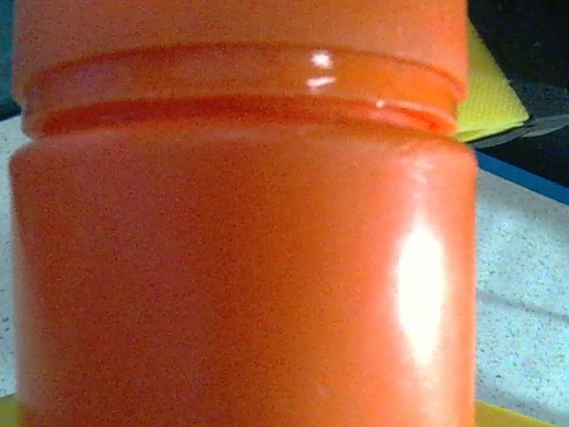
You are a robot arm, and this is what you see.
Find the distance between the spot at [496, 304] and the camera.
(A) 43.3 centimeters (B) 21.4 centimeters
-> A
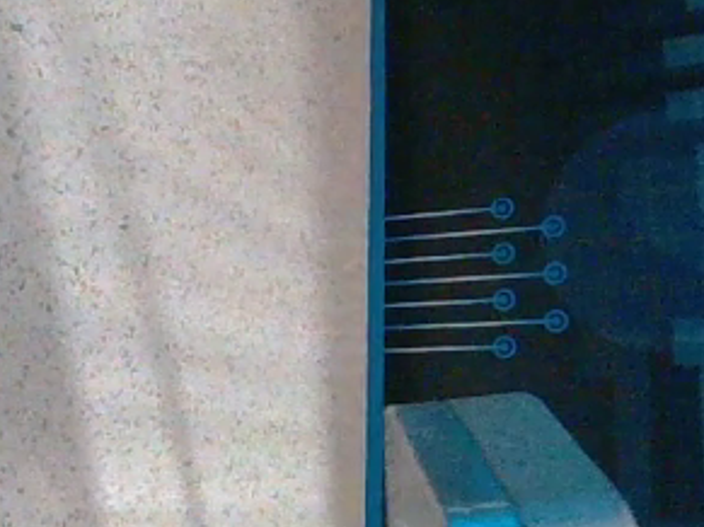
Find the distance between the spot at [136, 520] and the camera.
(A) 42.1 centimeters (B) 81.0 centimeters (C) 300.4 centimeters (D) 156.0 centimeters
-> A
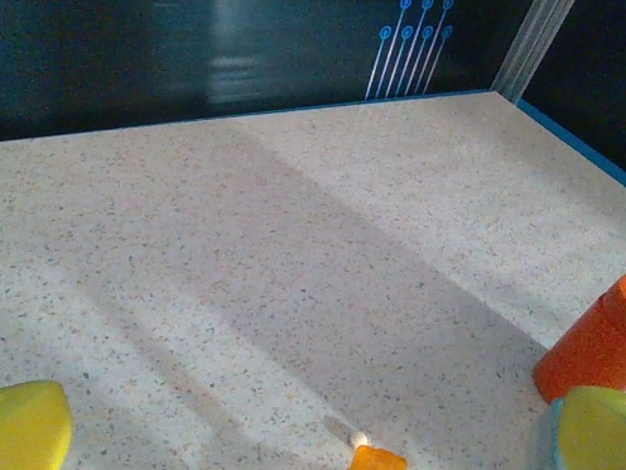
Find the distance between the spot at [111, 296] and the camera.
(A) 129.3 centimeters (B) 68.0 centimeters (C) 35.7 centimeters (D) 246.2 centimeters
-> C
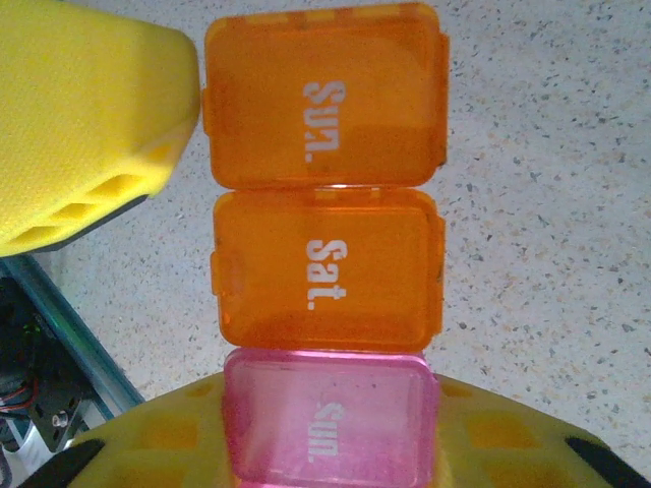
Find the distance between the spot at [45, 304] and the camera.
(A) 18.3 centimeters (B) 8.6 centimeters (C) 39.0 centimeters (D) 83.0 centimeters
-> C
